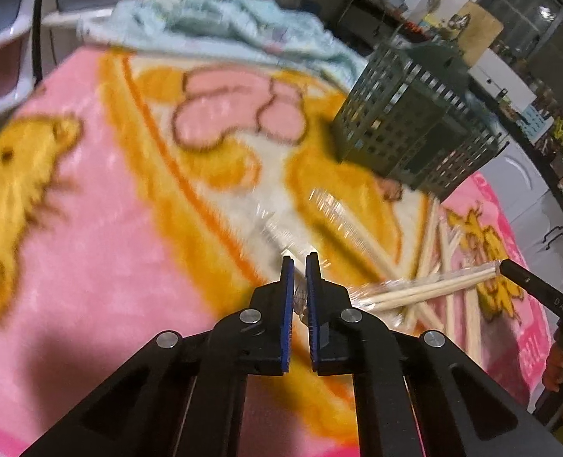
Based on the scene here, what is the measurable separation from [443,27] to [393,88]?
1.794 m

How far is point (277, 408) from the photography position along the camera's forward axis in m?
0.113

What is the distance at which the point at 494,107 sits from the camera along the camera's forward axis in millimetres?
931

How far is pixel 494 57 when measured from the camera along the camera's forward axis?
108.3 cm

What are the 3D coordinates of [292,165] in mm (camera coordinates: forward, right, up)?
(217, 9, 53)

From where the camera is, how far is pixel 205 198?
16.4cm

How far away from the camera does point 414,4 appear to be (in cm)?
106.4

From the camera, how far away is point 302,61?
338 millimetres

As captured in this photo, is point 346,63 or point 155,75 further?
point 346,63

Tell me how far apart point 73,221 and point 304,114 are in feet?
0.808

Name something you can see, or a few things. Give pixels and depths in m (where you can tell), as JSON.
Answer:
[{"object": "caddy", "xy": [412, 135], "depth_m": 0.222}, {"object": "crumpled light blue cloth", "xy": [227, 28], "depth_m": 0.285}, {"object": "chopstick pack", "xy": [300, 303]}]

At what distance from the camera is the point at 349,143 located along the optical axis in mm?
236

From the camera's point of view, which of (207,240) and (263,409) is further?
(207,240)

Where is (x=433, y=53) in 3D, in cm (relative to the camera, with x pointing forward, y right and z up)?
(20.4, 16.2, 18.4)

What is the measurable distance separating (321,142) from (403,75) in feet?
0.355

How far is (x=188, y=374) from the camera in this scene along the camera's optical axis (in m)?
0.068

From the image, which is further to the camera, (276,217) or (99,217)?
(276,217)

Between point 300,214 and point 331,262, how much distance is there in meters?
0.041
